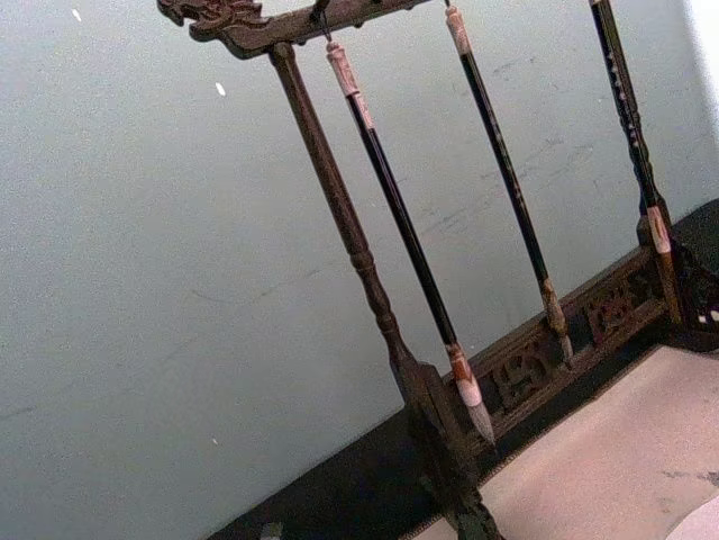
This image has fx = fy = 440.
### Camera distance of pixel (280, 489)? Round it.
50 centimeters

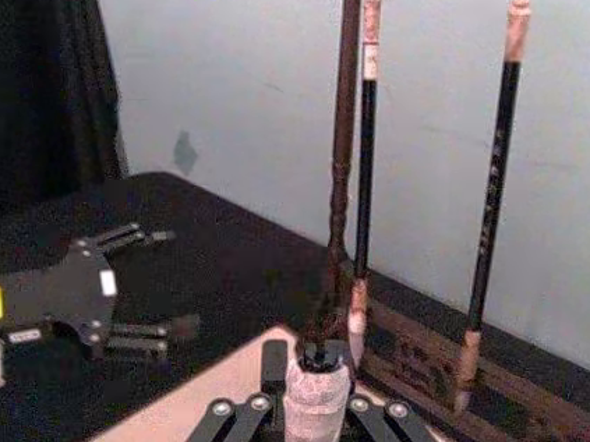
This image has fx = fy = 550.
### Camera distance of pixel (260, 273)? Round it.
63 centimeters

